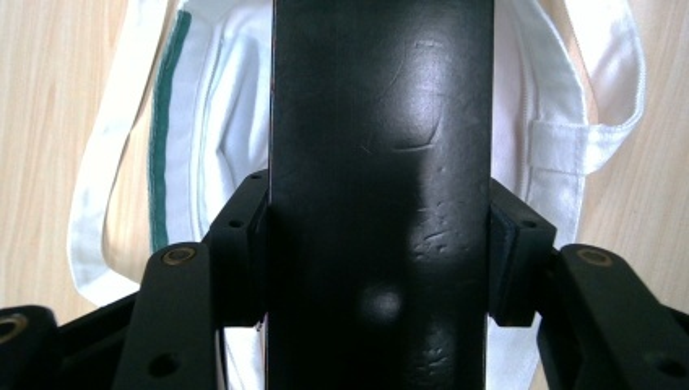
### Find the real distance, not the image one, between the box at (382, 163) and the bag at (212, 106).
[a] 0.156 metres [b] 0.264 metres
a

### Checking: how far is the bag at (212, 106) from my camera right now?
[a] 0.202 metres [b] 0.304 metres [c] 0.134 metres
a

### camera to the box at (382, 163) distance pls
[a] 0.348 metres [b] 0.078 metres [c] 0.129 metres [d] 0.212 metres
b

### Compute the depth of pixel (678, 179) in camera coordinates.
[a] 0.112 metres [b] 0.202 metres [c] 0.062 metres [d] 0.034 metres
b

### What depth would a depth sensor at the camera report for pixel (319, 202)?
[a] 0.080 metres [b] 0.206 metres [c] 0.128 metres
a

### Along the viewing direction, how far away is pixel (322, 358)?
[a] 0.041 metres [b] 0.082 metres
b

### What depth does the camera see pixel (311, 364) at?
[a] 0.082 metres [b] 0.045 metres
a

